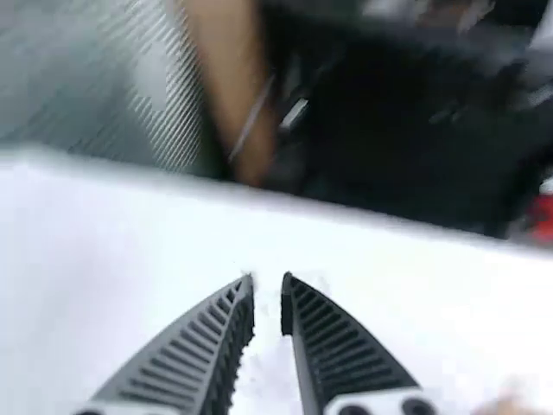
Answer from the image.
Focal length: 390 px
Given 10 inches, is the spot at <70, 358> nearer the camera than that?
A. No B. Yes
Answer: A.
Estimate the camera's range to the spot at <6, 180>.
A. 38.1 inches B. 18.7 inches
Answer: B.
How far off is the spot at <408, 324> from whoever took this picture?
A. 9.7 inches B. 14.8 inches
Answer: B.
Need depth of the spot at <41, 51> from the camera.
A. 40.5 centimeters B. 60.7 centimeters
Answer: B.
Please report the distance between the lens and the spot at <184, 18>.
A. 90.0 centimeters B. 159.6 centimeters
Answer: A.
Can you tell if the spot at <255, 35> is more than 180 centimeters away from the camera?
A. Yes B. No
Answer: B.
